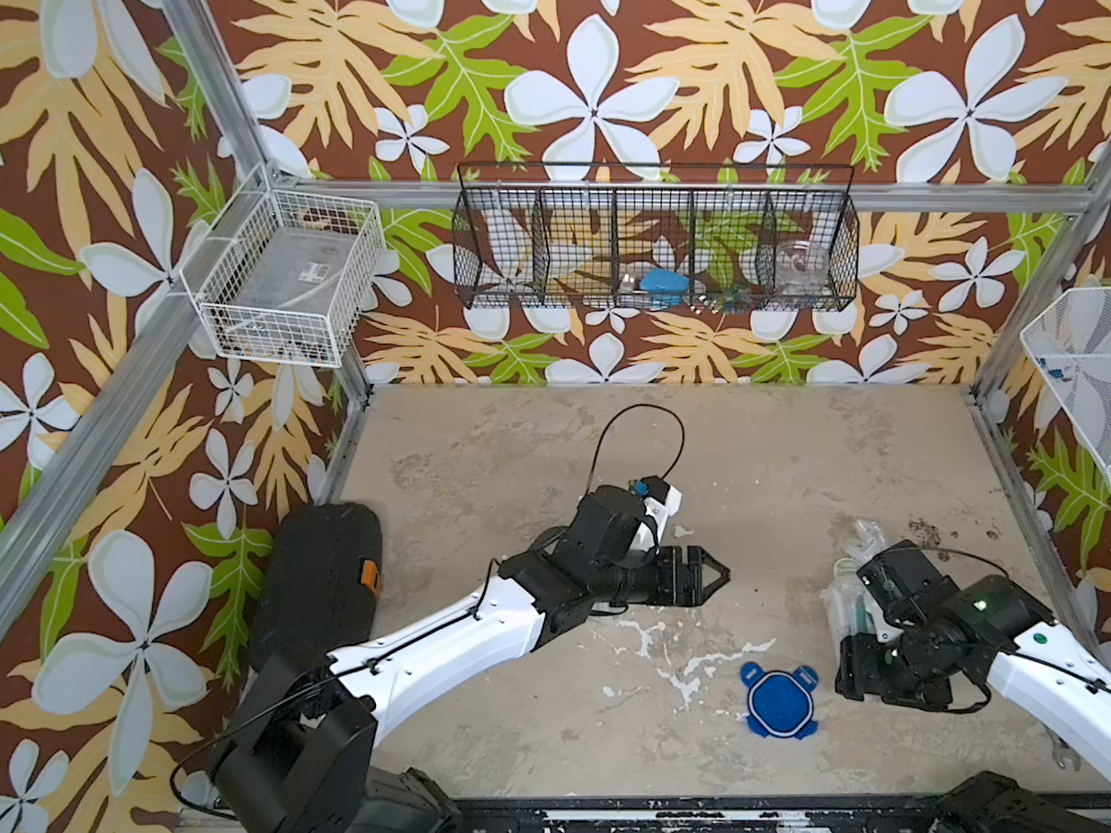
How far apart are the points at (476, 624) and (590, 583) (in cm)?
13.7
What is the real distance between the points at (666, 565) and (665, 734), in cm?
27.2
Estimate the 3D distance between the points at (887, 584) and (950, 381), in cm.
77.8
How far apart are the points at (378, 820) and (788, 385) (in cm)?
99.5
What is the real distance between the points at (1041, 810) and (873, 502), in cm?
52.5
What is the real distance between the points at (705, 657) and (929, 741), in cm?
30.2
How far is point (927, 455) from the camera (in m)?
1.15
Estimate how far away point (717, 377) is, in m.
1.26
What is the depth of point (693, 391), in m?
1.24
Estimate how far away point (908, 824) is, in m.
0.77
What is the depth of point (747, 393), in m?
1.23
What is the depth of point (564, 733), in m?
0.84
